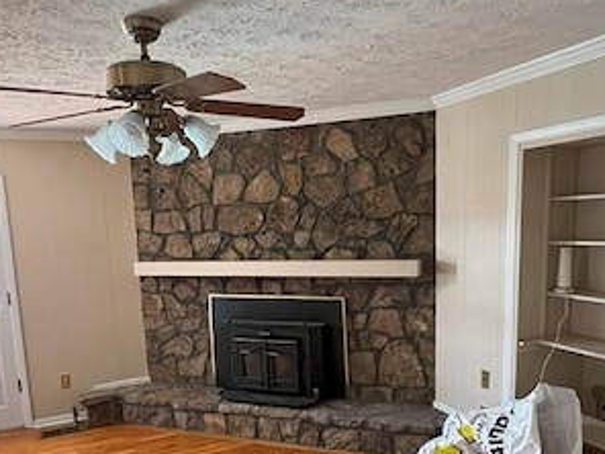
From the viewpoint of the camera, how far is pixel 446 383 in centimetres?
376

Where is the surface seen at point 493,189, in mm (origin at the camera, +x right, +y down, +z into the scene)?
(1136, -195, 3334)

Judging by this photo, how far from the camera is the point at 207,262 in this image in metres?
4.36

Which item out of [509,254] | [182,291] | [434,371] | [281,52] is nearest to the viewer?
[281,52]

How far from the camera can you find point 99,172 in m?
4.63

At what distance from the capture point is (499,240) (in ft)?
10.8

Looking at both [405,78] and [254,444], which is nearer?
[405,78]

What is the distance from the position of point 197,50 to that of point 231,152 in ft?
6.10

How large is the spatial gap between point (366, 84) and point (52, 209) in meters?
2.71

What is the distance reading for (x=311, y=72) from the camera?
3.08 m

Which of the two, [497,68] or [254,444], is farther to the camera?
[254,444]

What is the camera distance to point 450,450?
2.99 m

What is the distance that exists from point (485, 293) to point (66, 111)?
2.92 metres

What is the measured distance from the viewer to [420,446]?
3.49m

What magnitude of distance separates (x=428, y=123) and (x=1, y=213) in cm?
327

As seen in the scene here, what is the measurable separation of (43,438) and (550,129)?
13.5 ft

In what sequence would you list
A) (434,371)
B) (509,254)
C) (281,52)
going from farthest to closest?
(434,371) → (509,254) → (281,52)

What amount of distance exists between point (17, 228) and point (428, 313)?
127 inches

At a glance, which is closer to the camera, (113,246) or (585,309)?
(585,309)

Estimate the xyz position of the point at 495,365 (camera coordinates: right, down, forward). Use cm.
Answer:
(120, 87, 331)

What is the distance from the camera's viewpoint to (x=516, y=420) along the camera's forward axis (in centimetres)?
282

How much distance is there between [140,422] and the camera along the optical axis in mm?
4352

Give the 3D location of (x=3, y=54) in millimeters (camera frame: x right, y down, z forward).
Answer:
(-1325, -735, 2571)
